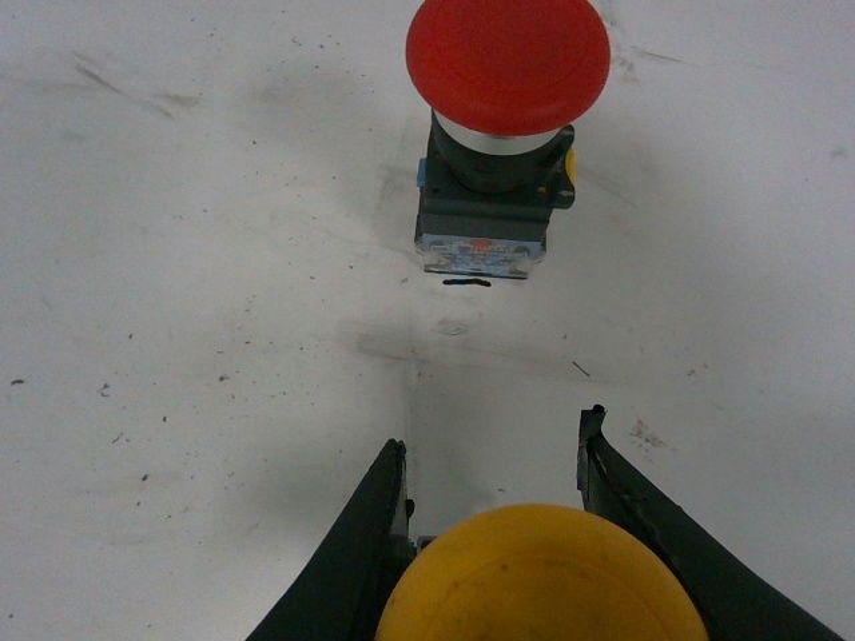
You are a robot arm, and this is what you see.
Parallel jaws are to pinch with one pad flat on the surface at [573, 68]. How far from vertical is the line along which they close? 4 deg.
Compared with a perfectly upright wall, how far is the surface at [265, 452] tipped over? 90 deg.
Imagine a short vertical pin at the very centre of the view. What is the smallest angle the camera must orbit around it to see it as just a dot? 19 deg.
